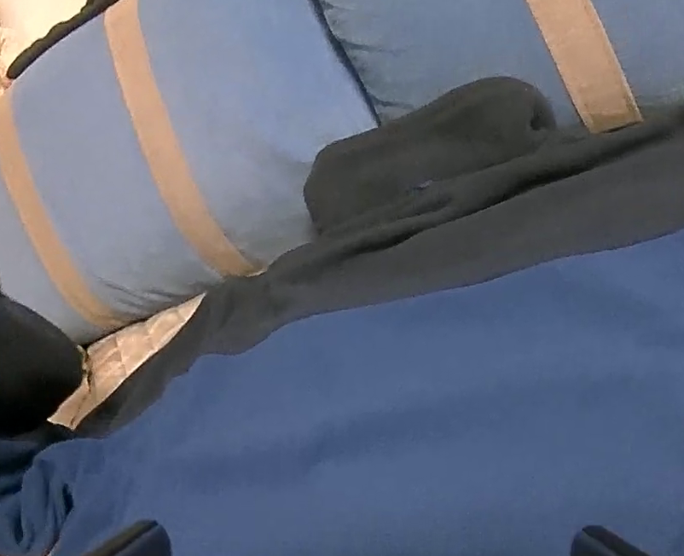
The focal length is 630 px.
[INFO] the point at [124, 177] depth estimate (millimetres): 617
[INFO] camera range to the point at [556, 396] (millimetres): 265
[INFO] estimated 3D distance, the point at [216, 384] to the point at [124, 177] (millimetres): 289
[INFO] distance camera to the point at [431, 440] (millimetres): 287
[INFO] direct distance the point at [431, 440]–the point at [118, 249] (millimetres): 470
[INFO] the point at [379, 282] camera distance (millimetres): 421
